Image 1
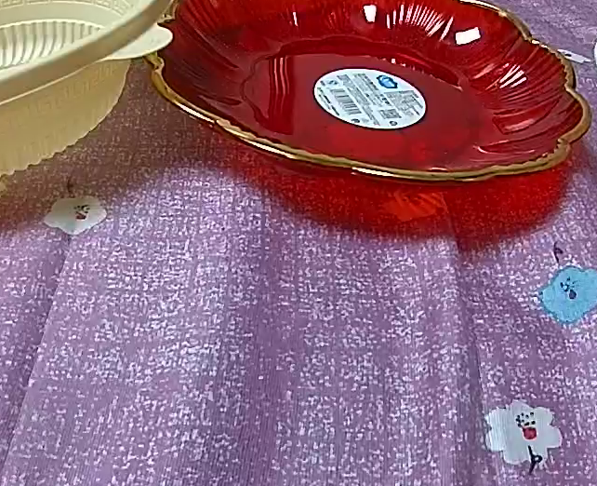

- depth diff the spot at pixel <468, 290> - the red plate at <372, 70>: -79 mm
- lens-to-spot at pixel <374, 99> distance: 216 mm
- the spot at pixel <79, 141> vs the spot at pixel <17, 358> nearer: the spot at pixel <17, 358>
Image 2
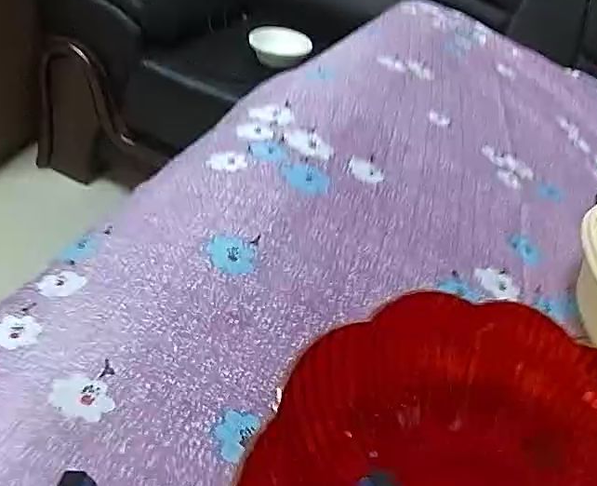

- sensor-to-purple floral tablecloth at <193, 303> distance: 219 mm
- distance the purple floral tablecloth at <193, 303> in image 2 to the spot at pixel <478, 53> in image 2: 505 mm
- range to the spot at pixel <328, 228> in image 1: 165 mm
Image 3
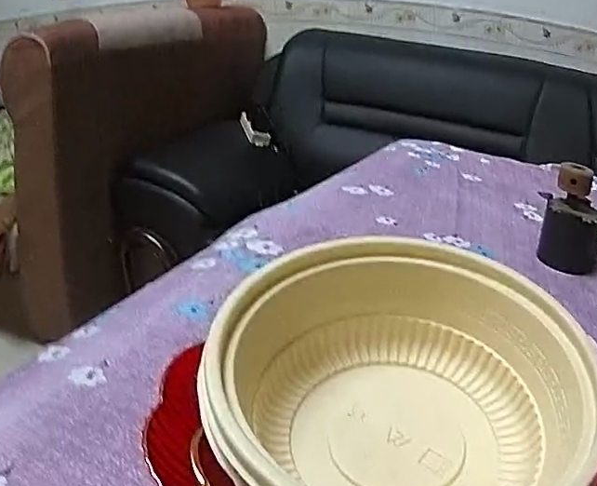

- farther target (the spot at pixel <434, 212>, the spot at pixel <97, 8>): the spot at pixel <97, 8>
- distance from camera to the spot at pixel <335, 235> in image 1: 164 mm
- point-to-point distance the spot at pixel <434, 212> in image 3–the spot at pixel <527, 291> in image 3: 370 mm
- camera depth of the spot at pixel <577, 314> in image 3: 416 mm
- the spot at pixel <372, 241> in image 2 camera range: 284 mm
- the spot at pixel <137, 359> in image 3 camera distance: 320 mm
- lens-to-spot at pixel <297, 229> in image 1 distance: 164 mm
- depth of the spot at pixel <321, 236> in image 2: 272 mm
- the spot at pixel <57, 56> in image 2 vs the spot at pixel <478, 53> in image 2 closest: the spot at pixel <478, 53> in image 2
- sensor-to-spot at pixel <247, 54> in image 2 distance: 1253 mm
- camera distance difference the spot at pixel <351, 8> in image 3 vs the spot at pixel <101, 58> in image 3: 565 mm
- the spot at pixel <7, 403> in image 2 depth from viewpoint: 165 mm
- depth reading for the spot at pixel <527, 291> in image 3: 227 mm
